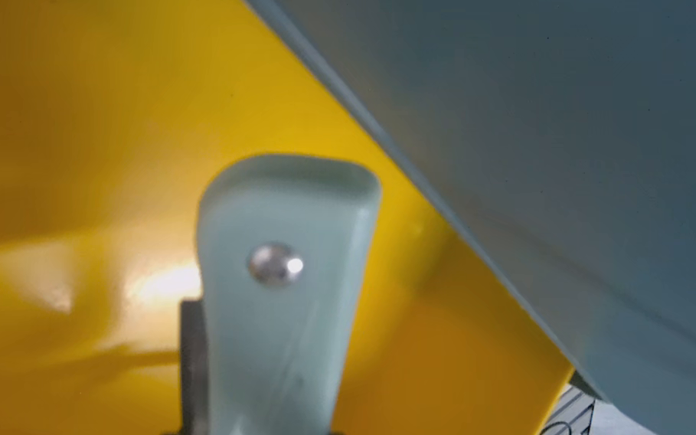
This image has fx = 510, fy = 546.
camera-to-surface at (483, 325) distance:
20cm.
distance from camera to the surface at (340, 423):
21cm.
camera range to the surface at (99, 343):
15cm.
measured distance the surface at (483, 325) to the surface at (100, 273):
13cm.
